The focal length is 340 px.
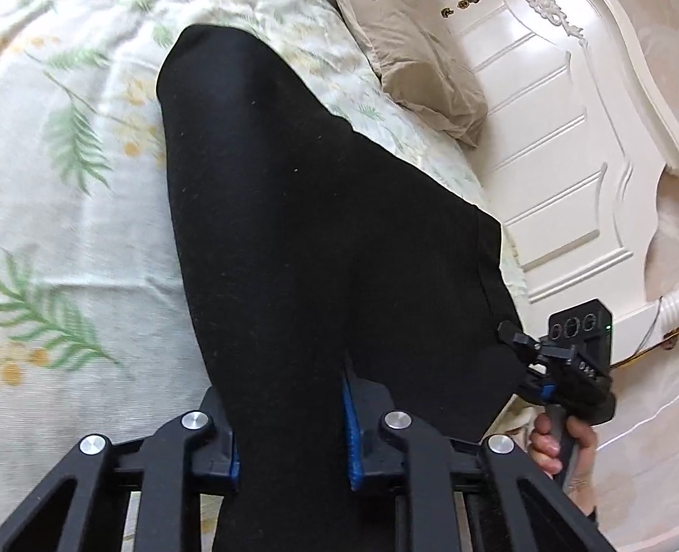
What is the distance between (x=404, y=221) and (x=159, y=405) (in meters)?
0.198

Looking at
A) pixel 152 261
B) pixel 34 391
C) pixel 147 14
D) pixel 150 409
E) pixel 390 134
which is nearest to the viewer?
pixel 34 391

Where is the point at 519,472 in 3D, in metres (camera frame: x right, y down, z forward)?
(0.044, 0.046, 0.062)

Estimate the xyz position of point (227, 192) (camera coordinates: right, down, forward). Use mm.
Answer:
(-41, -31, 117)

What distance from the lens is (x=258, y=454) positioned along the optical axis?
3.29 inches

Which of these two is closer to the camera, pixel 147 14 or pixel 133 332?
pixel 133 332

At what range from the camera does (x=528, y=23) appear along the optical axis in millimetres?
575

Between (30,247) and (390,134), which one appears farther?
(390,134)

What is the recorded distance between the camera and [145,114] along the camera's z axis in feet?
0.477

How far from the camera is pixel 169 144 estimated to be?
12.8 centimetres

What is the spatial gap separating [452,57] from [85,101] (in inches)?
27.20

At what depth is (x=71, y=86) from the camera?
11.2 centimetres

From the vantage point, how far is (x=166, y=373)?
0.114 metres

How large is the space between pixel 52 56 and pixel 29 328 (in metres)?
0.151

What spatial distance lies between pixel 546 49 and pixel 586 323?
0.705 meters

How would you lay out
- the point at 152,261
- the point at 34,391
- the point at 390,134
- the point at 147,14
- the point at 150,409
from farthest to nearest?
the point at 390,134 → the point at 147,14 → the point at 152,261 → the point at 150,409 → the point at 34,391

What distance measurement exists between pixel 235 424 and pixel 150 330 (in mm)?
57

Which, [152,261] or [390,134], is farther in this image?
[390,134]

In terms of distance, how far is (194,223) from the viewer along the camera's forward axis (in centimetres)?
11.4

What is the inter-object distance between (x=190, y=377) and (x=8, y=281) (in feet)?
0.267

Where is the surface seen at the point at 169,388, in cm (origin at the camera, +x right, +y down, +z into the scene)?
(-6.4, 4.4, 11.3)

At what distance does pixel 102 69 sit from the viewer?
13.0 centimetres

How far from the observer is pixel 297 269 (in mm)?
124
